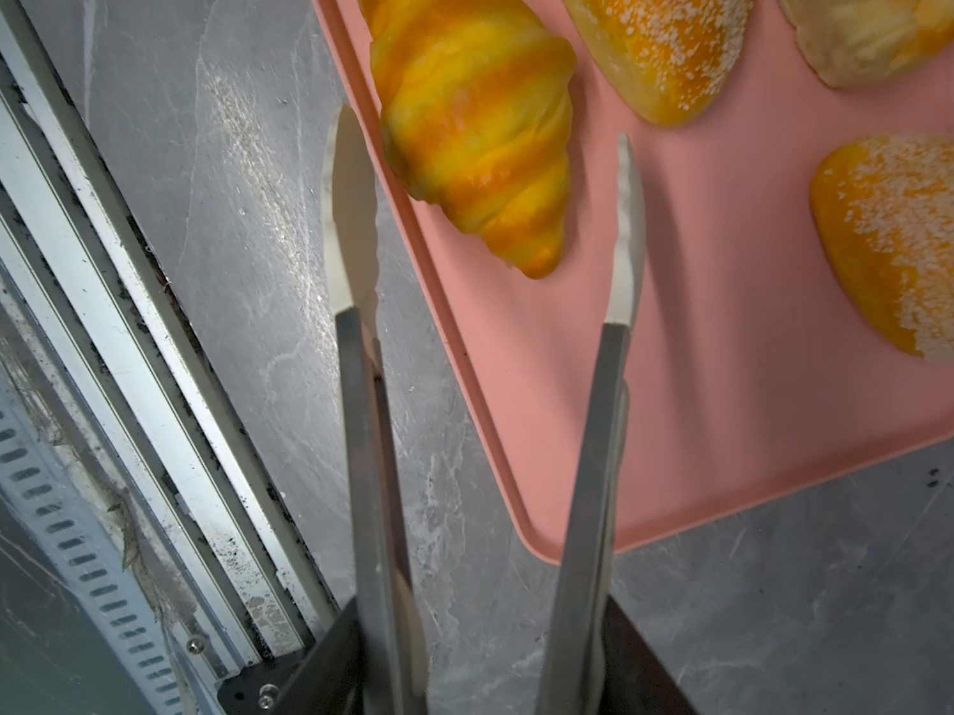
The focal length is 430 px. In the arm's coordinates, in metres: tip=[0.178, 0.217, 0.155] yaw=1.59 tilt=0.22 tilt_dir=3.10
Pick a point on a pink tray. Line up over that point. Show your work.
Pink tray: pixel (775, 397)
Where the gripper would land: (469, 405)
Offset right in the image ≈ 0.167 m
Offset up in the image ≈ 0.000 m
Image right, in the arm's axes = (cos(yaw), sin(yaw)) = (cos(1.59), sin(1.59)) = (-0.019, 1.000)
Image up, in the arm's axes = (-sin(yaw), cos(yaw)) = (-1.000, -0.019)
Move = offset right · image right + offset up · image up = 0.167 · (-0.019, 1.000) + 0.000 · (-1.000, -0.019) = (-0.003, 0.167) m
Goal = tip + move = (0.178, 0.217) + (-0.003, 0.167) = (0.175, 0.384) m
Distance to move = √((-0.003)² + 0.167²) = 0.167 m
Already lined up (within 0.02 m)? 0.167 ≥ 0.02, so no
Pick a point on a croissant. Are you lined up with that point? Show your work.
Croissant: pixel (472, 70)
Where the gripper would land: (469, 405)
Offset right in the image ≈ 0.002 m
Offset up in the image ≈ 0.131 m
Image right, in the arm's axes = (cos(yaw), sin(yaw)) = (cos(1.59), sin(1.59)) = (-0.019, 1.000)
Image up, in the arm's axes = (-sin(yaw), cos(yaw)) = (-1.000, -0.019)
Move = offset right · image right + offset up · image up = 0.002 · (-0.019, 1.000) + 0.131 · (-1.000, -0.019) = (-0.131, 0.000) m
Goal = tip + move = (0.178, 0.217) + (-0.131, 0.000) = (0.047, 0.217) m
Distance to move = √((-0.131)² + 0.000²) = 0.131 m
Lined up (within 0.02 m)? 0.131 ≥ 0.02, so no
